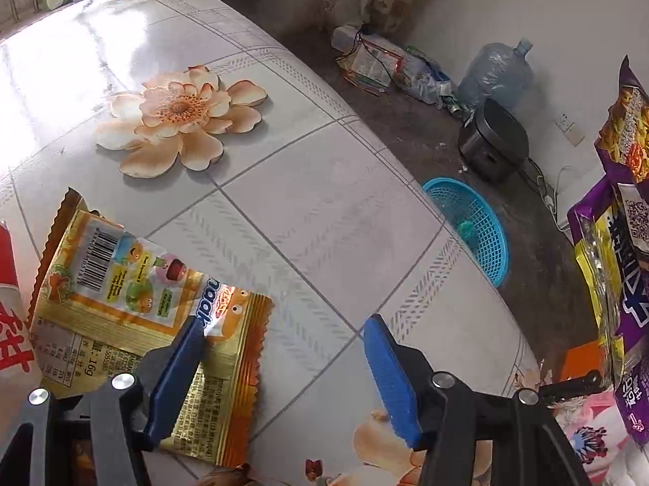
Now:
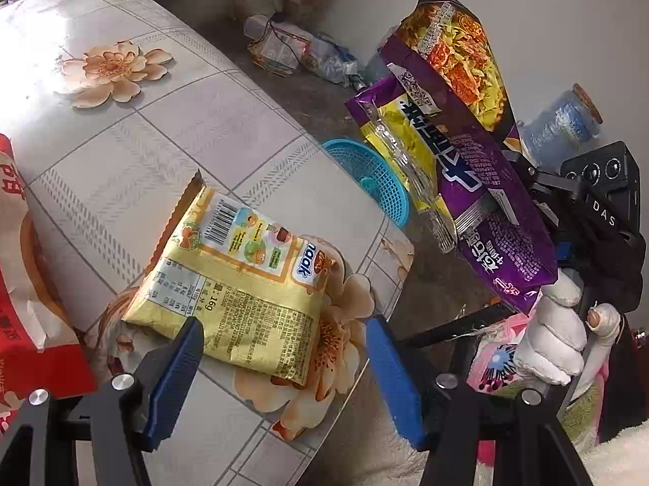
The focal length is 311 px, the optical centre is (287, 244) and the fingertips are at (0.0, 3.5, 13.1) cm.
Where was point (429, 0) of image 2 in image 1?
[623, 83]
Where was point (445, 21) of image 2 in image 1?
[637, 114]
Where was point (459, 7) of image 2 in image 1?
[644, 95]
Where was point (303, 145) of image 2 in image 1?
[445, 246]
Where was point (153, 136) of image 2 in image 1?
[245, 236]
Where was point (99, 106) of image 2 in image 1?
[161, 176]
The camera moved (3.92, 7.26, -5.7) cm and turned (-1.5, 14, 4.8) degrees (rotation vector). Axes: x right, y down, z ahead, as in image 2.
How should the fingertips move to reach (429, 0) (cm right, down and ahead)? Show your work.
In image 1: (623, 83)
Lens distortion: too large to triangulate
Depth ≈ 15.8 cm
Right of the camera ≈ 10.5 cm
Down from the camera ≈ -18.2 cm
From the fingertips = (right, down, depth) − fingertips = (10.5, -18.2, 15.8) − (0.0, 3.5, 13.1) = (10.5, -21.7, 2.7) cm
Between the fingers? no
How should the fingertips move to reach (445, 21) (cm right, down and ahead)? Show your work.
In image 1: (637, 114)
Lens distortion: too large to triangulate
Depth ≈ 15.5 cm
Right of the camera ≈ 11.2 cm
Down from the camera ≈ -15.8 cm
From the fingertips = (right, down, depth) − fingertips = (11.2, -15.8, 15.5) − (0.0, 3.5, 13.1) = (11.2, -19.3, 2.4) cm
Between the fingers? no
